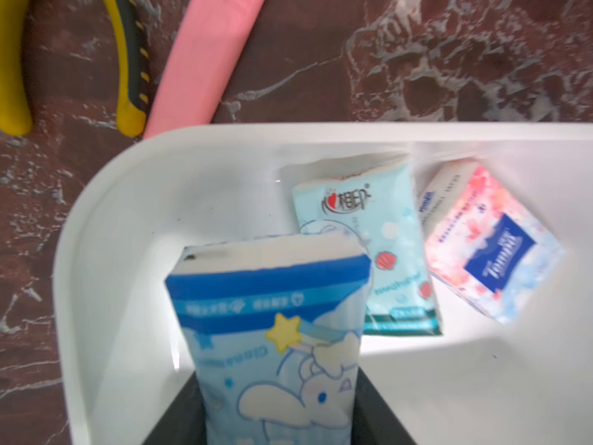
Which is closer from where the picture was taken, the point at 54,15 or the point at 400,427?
the point at 400,427

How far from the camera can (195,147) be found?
0.083 meters

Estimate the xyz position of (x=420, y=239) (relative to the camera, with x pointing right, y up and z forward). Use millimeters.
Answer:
(52, -7, 122)

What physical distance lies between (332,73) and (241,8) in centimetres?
5.4

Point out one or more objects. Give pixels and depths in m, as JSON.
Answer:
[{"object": "light-blue tissue packet", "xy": [267, 299], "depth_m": 0.065}, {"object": "storage box", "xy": [69, 251], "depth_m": 0.079}]

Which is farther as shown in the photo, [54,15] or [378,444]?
[54,15]

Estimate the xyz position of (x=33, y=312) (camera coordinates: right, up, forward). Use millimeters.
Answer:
(-139, -44, 136)

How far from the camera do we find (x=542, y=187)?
15.0 cm

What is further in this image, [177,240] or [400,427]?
[177,240]

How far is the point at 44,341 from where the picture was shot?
5.48 inches

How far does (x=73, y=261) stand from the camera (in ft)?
0.265

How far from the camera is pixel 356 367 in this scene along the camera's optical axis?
3.02 inches

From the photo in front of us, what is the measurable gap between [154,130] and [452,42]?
0.169m

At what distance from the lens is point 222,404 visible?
69 mm

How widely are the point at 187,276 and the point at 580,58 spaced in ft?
0.837

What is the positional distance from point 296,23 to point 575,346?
0.220 metres

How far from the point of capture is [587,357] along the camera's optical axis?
0.516 feet

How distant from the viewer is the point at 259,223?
14.9cm
